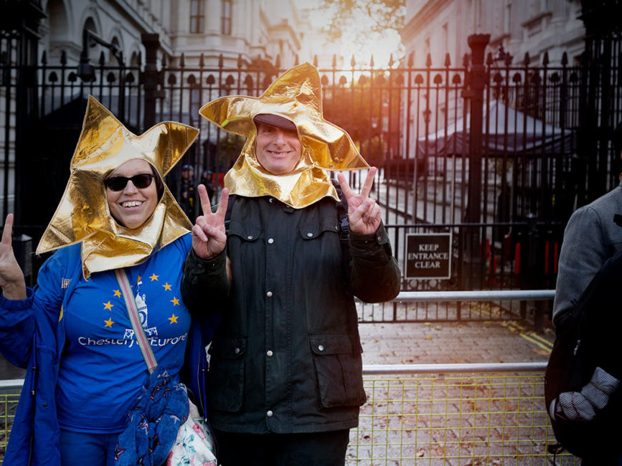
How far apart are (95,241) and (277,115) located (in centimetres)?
94

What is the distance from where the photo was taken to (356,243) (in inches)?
82.7

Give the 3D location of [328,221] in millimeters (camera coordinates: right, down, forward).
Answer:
(76, -47, 2362)

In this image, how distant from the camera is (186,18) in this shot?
122 feet

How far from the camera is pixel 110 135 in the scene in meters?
2.47

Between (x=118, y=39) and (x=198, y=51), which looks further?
(x=198, y=51)

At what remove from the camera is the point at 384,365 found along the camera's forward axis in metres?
3.03

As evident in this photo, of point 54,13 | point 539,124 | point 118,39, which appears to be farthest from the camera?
point 118,39

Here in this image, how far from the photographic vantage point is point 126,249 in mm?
2308

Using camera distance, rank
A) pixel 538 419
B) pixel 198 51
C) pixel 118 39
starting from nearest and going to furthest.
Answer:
pixel 538 419 < pixel 118 39 < pixel 198 51

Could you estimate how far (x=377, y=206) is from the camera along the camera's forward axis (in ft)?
6.76

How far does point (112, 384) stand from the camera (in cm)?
218

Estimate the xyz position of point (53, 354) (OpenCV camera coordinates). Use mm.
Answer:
(-1001, 473, 2183)

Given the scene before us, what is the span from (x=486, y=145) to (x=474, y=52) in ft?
4.19

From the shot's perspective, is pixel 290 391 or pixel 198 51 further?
pixel 198 51

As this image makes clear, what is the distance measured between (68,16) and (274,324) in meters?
17.8

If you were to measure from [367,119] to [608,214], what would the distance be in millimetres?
5643

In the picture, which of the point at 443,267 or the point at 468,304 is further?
the point at 468,304

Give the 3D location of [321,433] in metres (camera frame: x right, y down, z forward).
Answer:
(0.04, 0.79, 2.20)

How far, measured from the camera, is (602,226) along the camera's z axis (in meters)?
2.66

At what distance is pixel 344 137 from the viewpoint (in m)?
2.62

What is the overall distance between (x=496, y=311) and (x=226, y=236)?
7379 mm

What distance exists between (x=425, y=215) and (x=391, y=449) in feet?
13.8
